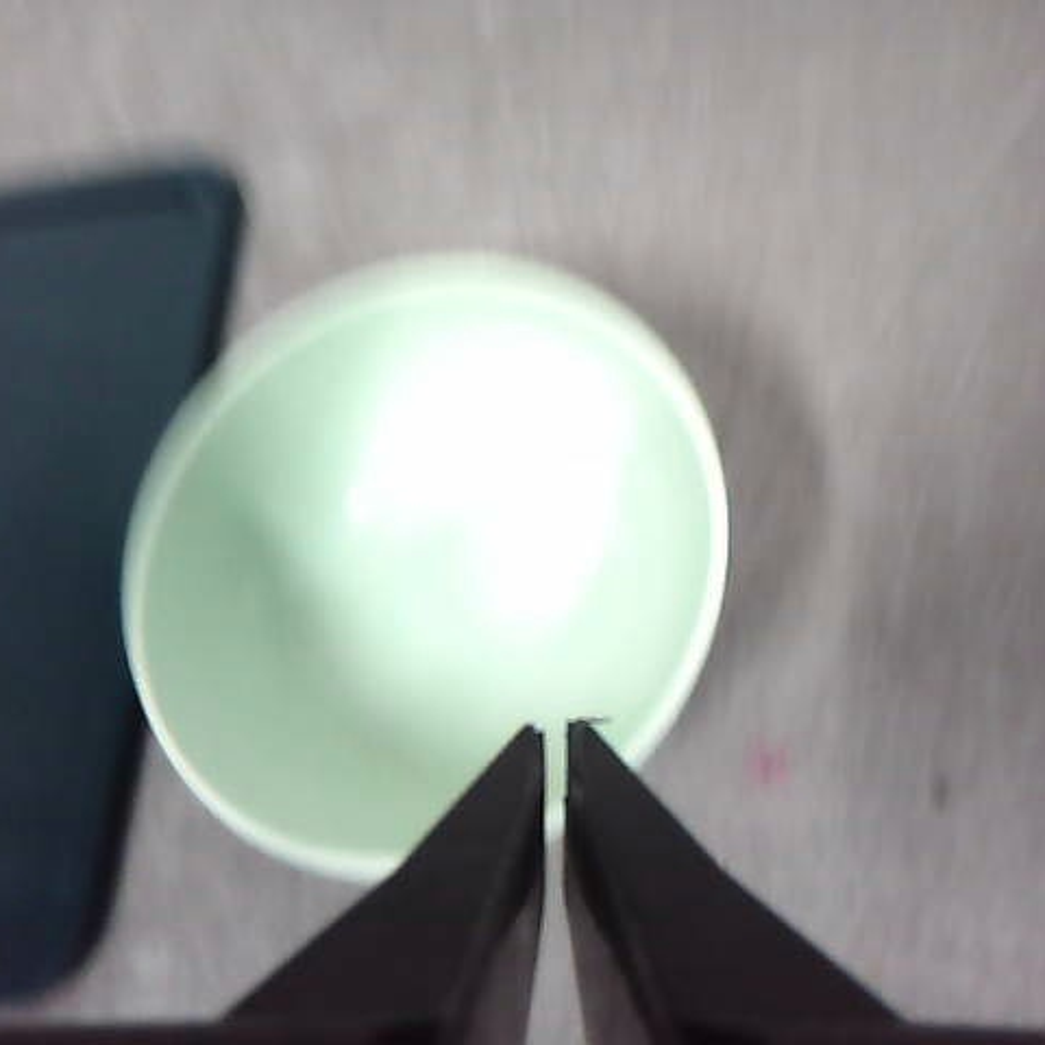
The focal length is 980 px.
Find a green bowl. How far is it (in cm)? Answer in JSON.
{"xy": [429, 521], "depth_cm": 27.7}
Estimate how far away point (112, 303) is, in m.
0.330
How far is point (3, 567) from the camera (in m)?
0.303
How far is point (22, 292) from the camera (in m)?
0.342
